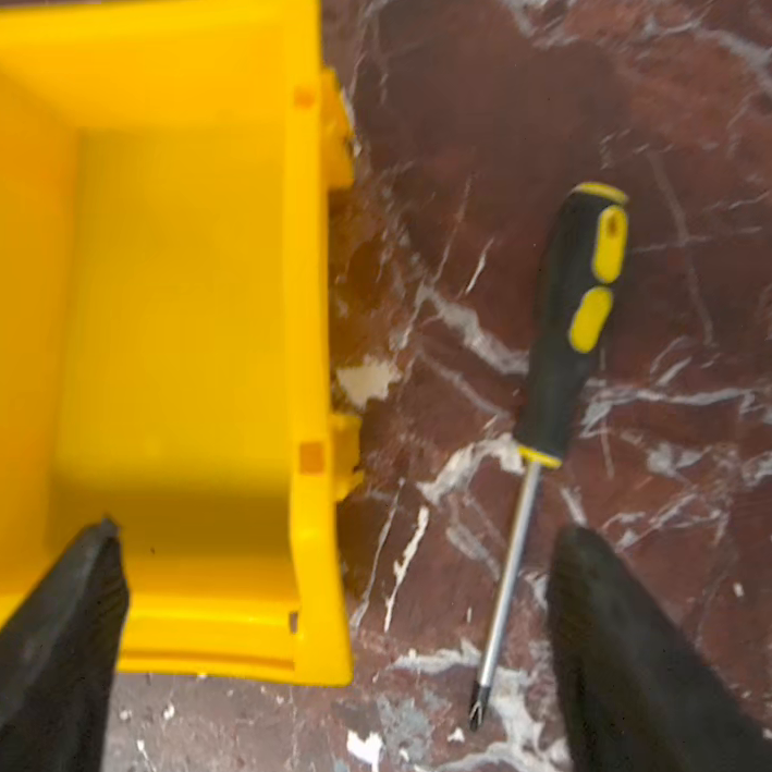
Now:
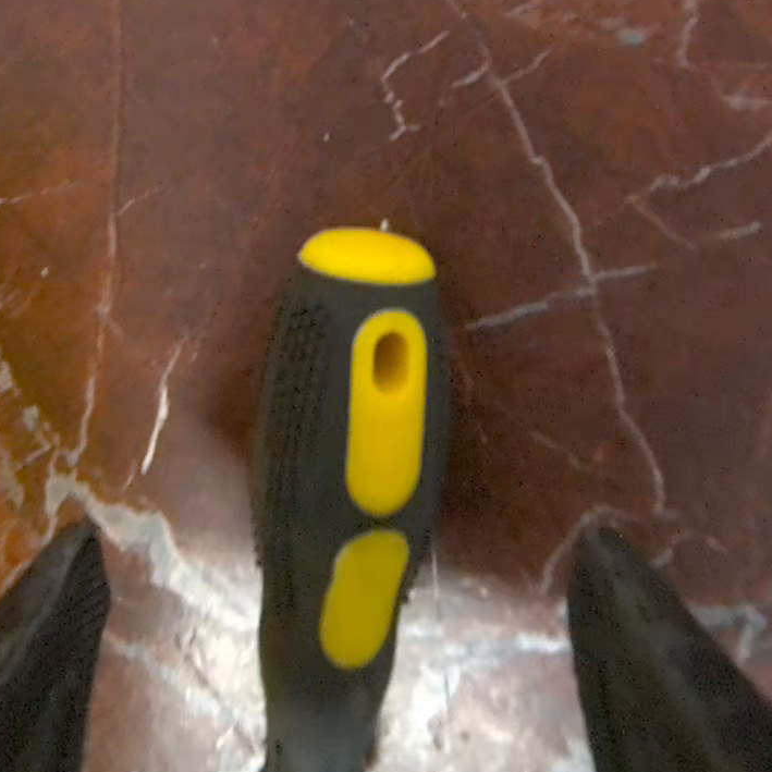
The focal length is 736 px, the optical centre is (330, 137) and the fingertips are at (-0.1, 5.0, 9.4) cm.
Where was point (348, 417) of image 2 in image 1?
[596, 241]
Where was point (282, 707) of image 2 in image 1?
[545, 367]
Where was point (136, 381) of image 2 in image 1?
[470, 250]
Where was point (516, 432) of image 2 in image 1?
[648, 298]
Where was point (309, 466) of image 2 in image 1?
[576, 257]
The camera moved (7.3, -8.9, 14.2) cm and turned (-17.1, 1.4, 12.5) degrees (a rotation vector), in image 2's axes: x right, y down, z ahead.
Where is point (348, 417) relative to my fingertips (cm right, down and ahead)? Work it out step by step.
In image 1: (596, 241)
Lens distortion: small
Corrected for the turn = (596, 241) rotated by (17.1, -1.4, -12.5) degrees = (572, -37)
Shift in y = -37 − 417 = -454 px
Pixels from centre = -37 − 137 = -174 px
Depth = (focal length × move down − pixels from centre × move ahead) ÷ shift = (736 × (-8.9) − (-174) × 14.2) ÷ (-454) = (-6550.4 − (-2470.8)) ÷ (-454) = -4079.6 ÷ (-454) = 9.0 cm
Right of the camera ≈ 0.2 cm
Down from the camera ≈ 3.2 cm
Offset = (right, down, depth) − fingertips = (0.2, 3.2, 9.0) − (-0.1, 5.0, 9.4) = (0.3, -1.8, -0.4) cm
If I closed now, would that point be between the fingertips? no
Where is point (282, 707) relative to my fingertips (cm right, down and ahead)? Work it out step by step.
In image 1: (545, 367)
Lens distortion: small
Corrected for the turn = (545, 367) rotated by (17.1, -1.4, -12.5) degrees = (537, 94)
Shift in y = 94 − 707 = -613 px
Pixels from centre = 94 − 137 = -43 px
Depth = (focal length × move down − pixels from centre × move ahead) ÷ shift = (736 × (-8.9) − (-43) × 14.2) ÷ (-613) = (-6550.4 − (-610.6)) ÷ (-613) = -5939.8 ÷ (-613) = 9.7 cm
Right of the camera ≈ -0.6 cm
Down from the camera ≈ 7.0 cm
Offset = (right, down, depth) − fingertips = (-0.6, 7.0, 9.7) − (-0.1, 5.0, 9.4) = (-0.5, 2.0, 0.3) cm
If I closed now, would that point be between the fingertips? no
